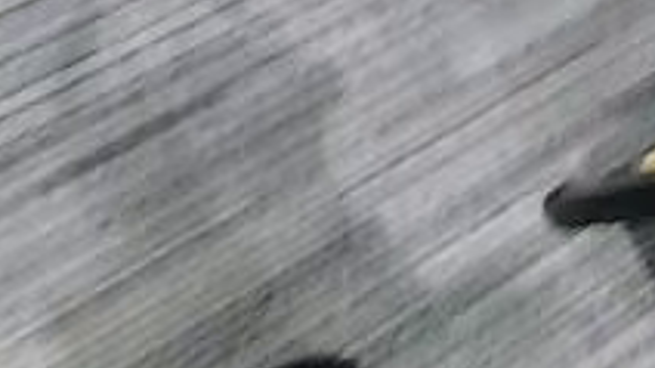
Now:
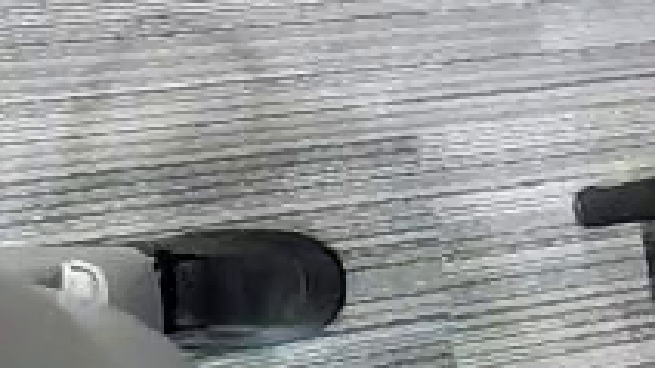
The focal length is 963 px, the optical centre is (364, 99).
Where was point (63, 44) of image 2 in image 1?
[10, 278]
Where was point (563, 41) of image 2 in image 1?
[479, 63]
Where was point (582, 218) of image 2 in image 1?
[557, 221]
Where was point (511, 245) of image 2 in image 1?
[503, 277]
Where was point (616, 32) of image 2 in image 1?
[522, 33]
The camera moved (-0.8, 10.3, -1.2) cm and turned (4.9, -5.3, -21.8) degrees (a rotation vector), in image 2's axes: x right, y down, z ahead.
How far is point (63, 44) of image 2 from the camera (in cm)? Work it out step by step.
Same point in image 1: (10, 278)
Lens distortion: small
With the camera's turn undone = (10, 278) rotated by (-4.9, 5.3, 21.8) degrees = (47, 229)
Parallax in y = 229 - 44 = 185 px
Pixels from centre = 229 - 99 = 130 px
Depth = (focal length × move down - pixels from centre × move ahead) / parallax = (963 × 10.3 - 130 × (-1.2)) / 185 = (9918.9 - (-156)) / 185 = 10074.9 / 185 = 54.5 cm
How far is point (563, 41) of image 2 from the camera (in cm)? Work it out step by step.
Same point in image 1: (479, 63)
Lens distortion: small
With the camera's turn undone = (479, 63) rotated by (-4.9, 5.3, 21.8) degrees = (559, 207)
Parallax in y = 207 - 41 = 166 px
Pixels from centre = 207 - 99 = 108 px
Depth = (focal length × move down - pixels from centre × move ahead) / parallax = (963 × 10.3 - 108 × (-1.2)) / 166 = (9918.9 - (-129.6)) / 166 = 10048.5 / 166 = 60.5 cm
